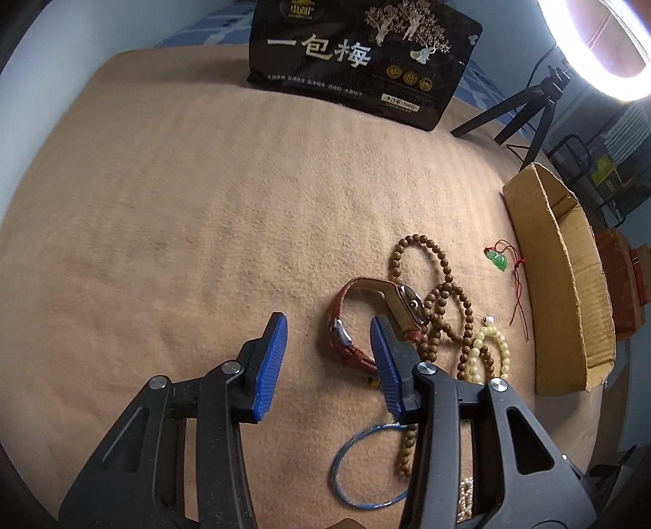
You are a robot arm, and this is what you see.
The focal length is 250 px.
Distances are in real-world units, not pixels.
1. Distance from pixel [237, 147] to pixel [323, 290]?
About 14.0 centimetres.
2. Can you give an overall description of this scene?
A two-jawed black gripper with blue tips reaches over a tan, fabric-covered surface. Spread out on it are a wristwatch, beaded jewellery, a blue bangle, a green pendant on a red cord and an open cardboard box. A black printed bag lies at the far end, and a lit ring-shaped lamp on a tripod stands at the upper right.
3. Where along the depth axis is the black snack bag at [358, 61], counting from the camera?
20.8 centimetres or so.
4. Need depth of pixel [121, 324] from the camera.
11.7 centimetres from the camera.
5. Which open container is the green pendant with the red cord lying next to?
The cardboard box.
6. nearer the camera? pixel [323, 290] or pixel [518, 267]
It's pixel [323, 290].
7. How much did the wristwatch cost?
Can't tell from the photo.
